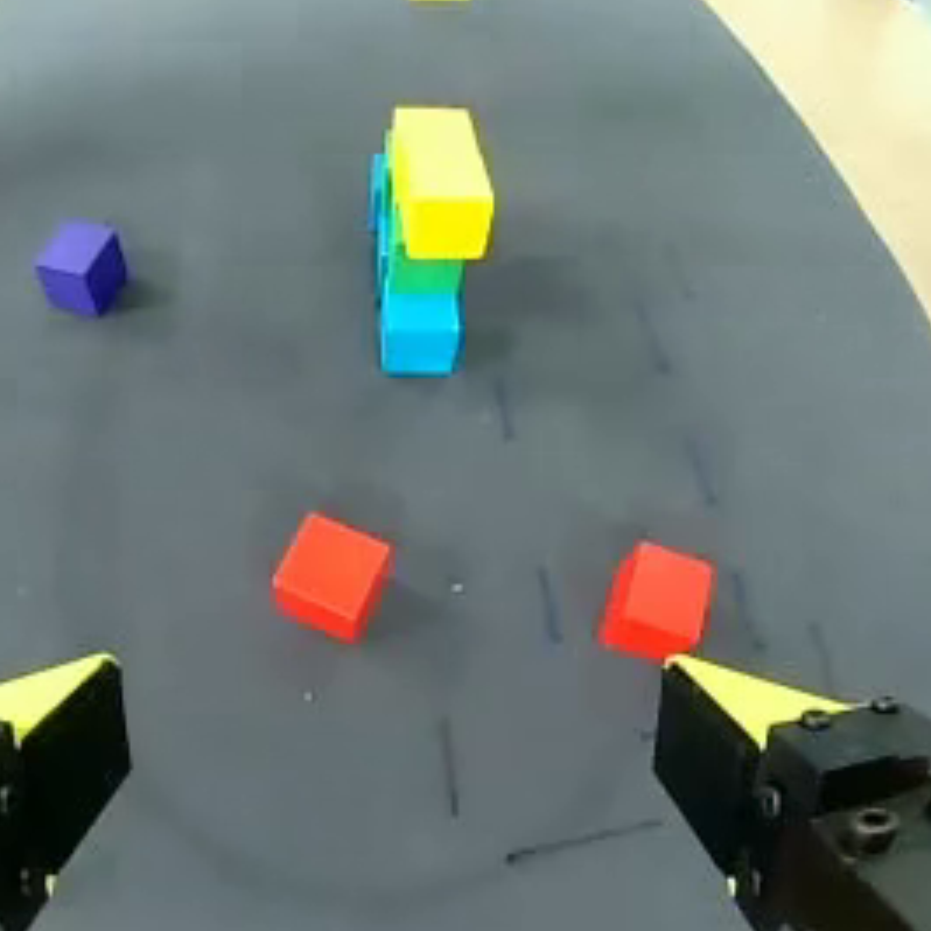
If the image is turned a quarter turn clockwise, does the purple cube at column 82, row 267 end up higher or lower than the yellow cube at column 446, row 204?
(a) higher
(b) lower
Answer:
(a) higher
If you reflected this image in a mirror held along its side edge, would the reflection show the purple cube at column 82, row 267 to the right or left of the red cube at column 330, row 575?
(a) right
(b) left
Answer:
(a) right
